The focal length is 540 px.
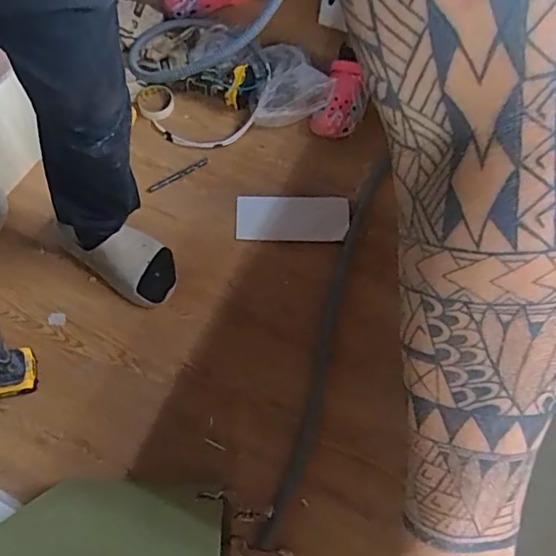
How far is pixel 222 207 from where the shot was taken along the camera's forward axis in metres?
1.185

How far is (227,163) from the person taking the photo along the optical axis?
1239 millimetres

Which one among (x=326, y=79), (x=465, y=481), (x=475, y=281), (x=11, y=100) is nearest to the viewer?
(x=475, y=281)

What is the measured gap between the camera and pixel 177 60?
4.068 feet

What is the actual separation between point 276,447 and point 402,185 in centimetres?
78.6

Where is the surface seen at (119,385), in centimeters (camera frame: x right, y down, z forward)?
(-30.9, 21.0, 101.1)

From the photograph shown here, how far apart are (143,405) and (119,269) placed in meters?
0.270

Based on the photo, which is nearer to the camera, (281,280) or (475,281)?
(475,281)

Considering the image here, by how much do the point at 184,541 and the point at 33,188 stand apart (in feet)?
2.805

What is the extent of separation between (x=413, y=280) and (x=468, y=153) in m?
0.067

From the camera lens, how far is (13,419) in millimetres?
956

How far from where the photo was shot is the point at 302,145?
1.275 m

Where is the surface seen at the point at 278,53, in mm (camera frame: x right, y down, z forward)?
(-4, -518, 1293)

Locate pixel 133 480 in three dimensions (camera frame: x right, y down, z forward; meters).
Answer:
(-0.260, 0.365, 0.932)

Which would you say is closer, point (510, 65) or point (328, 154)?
point (510, 65)

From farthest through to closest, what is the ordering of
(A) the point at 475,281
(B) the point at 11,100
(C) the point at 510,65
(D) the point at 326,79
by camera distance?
(D) the point at 326,79 > (B) the point at 11,100 > (A) the point at 475,281 > (C) the point at 510,65

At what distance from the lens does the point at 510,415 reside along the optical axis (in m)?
0.268

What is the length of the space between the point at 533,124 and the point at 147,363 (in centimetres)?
91.9

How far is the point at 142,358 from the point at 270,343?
0.836ft

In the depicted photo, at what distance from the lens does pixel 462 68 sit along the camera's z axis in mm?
218

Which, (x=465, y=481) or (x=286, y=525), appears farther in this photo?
(x=286, y=525)

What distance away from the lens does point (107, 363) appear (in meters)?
1.027

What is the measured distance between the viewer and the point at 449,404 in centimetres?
27.5
